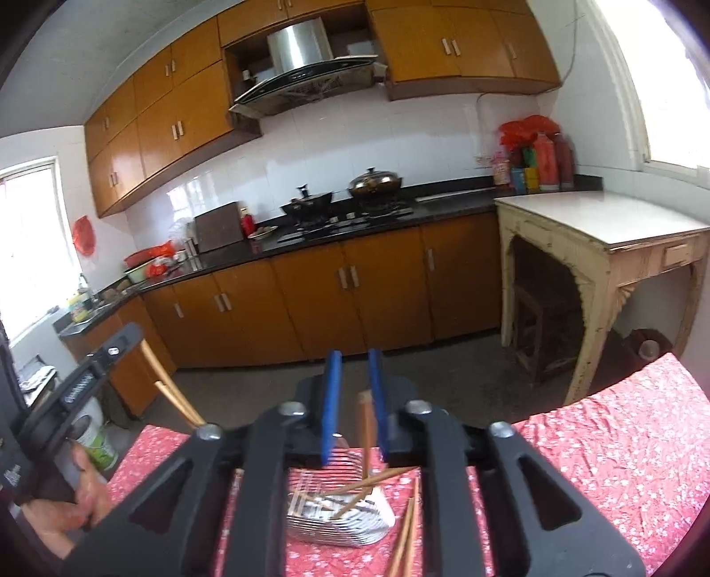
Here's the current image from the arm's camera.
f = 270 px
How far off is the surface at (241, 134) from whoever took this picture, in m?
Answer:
1.37
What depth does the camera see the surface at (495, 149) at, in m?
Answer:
1.48
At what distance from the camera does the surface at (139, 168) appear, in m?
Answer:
1.33
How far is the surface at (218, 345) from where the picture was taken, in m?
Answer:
1.59
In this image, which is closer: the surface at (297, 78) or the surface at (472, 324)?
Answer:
surface at (297, 78)
